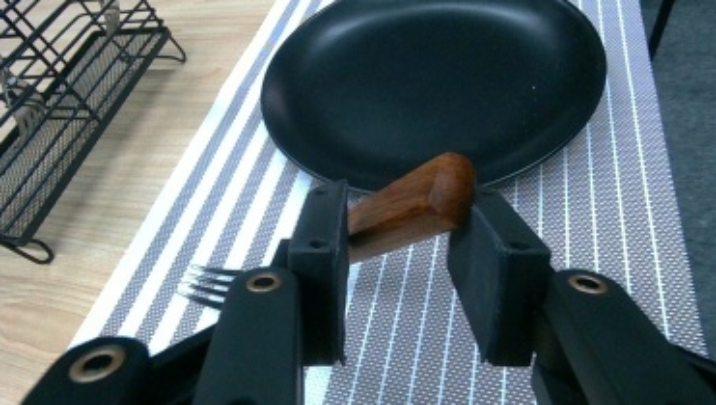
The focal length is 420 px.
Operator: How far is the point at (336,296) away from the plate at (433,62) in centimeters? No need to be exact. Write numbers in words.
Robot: twenty-five centimetres
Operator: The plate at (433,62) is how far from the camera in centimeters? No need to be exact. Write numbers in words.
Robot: twenty-nine centimetres
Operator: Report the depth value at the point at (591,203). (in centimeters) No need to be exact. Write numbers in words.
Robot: twenty-two centimetres
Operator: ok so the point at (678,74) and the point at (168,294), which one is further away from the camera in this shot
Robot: the point at (678,74)
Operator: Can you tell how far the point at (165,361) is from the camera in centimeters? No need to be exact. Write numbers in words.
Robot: six centimetres
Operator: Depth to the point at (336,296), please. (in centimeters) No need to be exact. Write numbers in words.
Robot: eight centimetres
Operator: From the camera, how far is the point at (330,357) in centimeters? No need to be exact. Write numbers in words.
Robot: eight centimetres
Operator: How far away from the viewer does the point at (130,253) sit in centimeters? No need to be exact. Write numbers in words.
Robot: twenty-six centimetres
